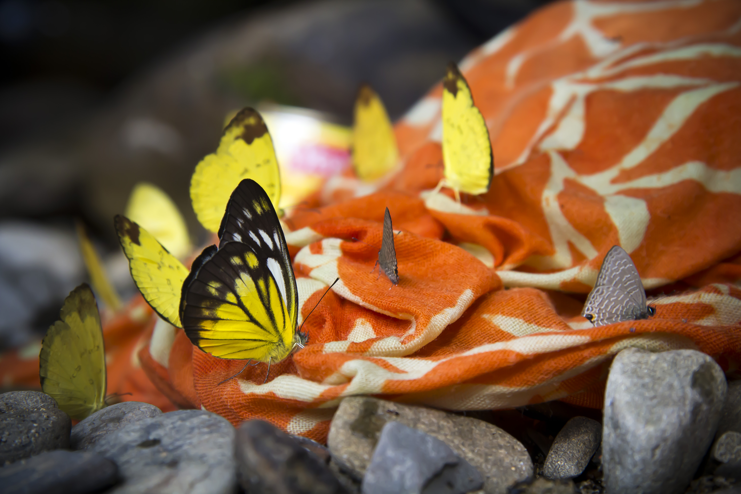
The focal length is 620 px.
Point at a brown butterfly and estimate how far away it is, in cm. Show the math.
Position in the image: (387, 251)
Edge pixels: (386, 208), (391, 282)
Size in pixels = √((391 − 386)² + (282 − 208)²) = 74 px
True size ≈ 1.6 cm
Distance = focal length × true size ÷ size in pixels = 620 × 1.6 ÷ 74 = 13.4 cm
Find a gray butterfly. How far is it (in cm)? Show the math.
Position in the image: (617, 292)
Edge pixels: (612, 323), (622, 247)
Size in pixels = √((622 − 612)² + (323 − 247)²) = 77 px
True size ≈ 1.6 cm
Distance = focal length × true size ÷ size in pixels = 620 × 1.6 ÷ 77 = 12.9 cm
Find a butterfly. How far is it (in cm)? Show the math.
Position in the image: (244, 285)
Edge pixels: (239, 358), (250, 180)
Size in pixels = √((250 − 239)² + (358 − 180)²) = 178 px
True size ≈ 3.4 cm
Distance = focal length × true size ÷ size in pixels = 620 × 3.4 ÷ 178 = 11.8 cm
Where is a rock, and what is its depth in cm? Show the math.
Position in the image: (109, 422)
Edge pixels: (69, 439), (153, 405)
Size in pixels = √((153 − 69)² + (439 − 405)²) = 91 px
True size ≈ 1.9 cm
Distance = focal length × true size ÷ size in pixels = 620 × 1.9 ÷ 91 = 12.9 cm
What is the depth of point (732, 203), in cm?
15.6
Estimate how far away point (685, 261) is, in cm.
15.0
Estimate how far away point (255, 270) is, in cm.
11.9
